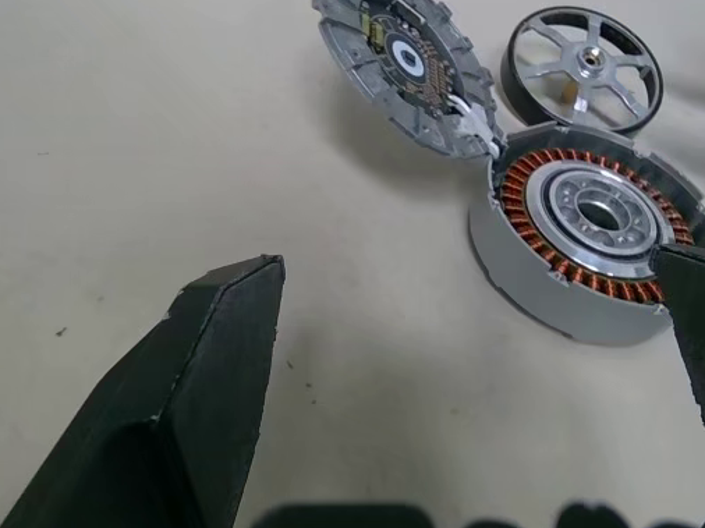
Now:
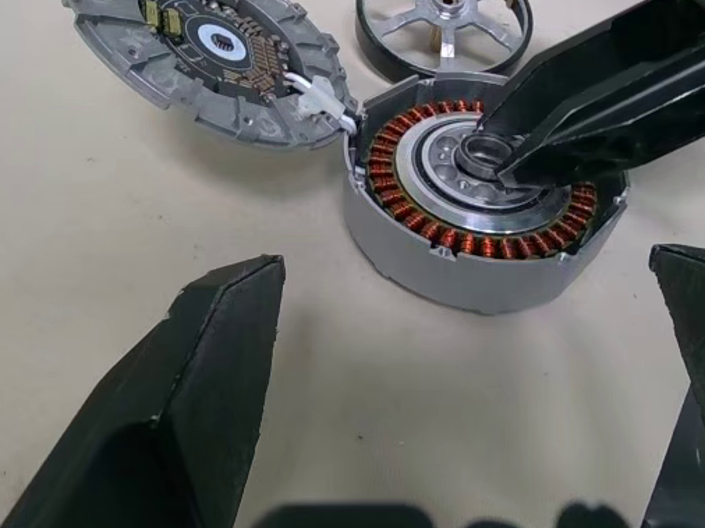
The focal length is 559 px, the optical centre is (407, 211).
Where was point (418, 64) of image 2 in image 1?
[552, 111]
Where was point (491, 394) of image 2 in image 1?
[567, 411]
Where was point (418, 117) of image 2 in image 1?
[549, 158]
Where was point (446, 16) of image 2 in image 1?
[586, 74]
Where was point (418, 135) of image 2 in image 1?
[548, 174]
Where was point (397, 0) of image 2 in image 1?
[543, 50]
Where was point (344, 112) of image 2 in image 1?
[492, 139]
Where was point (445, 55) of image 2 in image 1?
[577, 108]
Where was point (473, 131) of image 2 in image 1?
[593, 182]
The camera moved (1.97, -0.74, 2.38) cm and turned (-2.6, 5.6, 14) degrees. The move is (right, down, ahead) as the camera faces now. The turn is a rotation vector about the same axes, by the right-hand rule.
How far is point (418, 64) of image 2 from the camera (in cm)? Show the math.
In image 1: (552, 111)
Lens distortion: small
Without the rotation = (552, 111) rotated by (2.6, -5.6, -14) degrees = (466, 61)
Shift in x = 466 − 418 = 48 px
Pixels from centre = 466 − 407 = 59 px
Depth = (focal length × move right − pixels from centre × move ahead) / shift = (559 × 1.97 − 59 × 2.38) / 48 = (1101.23 − 140.42) / 48 = 960.81 / 48 = 20.0 cm
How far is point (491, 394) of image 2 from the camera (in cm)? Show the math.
In image 1: (567, 411)
Lens distortion: small
Without the rotation = (567, 411) rotated by (2.6, -5.6, -14) degrees = (547, 342)
Shift in x = 547 − 491 = 56 px
Pixels from centre = 547 − 407 = 140 px
Depth = (focal length × move right − pixels from centre × move ahead) / shift = (559 × 1.97 − 140 × 2.38) / 56 = (1101.23 − 333.2) / 56 = 768.03 / 56 = 13.7 cm
